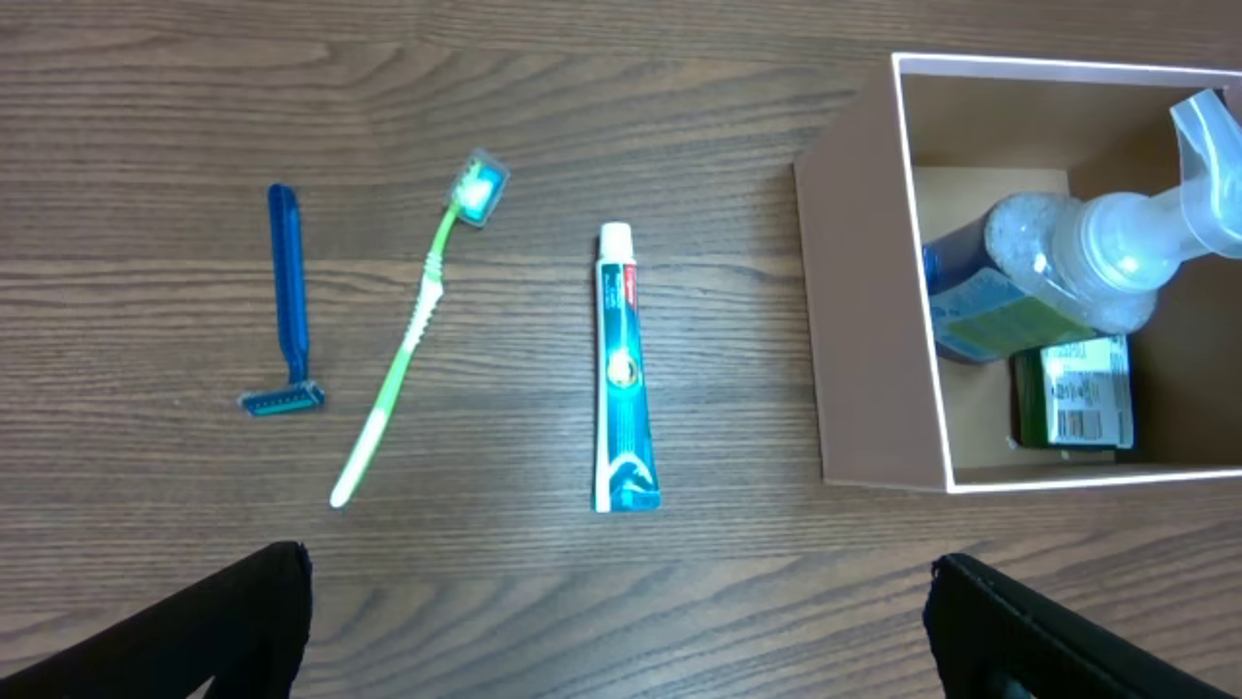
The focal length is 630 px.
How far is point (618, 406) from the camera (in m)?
0.312
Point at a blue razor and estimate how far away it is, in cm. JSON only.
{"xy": [299, 397], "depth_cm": 29.0}
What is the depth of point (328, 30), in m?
0.337
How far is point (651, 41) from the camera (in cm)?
36.6
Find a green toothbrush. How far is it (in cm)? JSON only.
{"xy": [476, 191], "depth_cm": 32.3}
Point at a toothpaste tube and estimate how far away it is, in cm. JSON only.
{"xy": [627, 484], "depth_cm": 30.9}
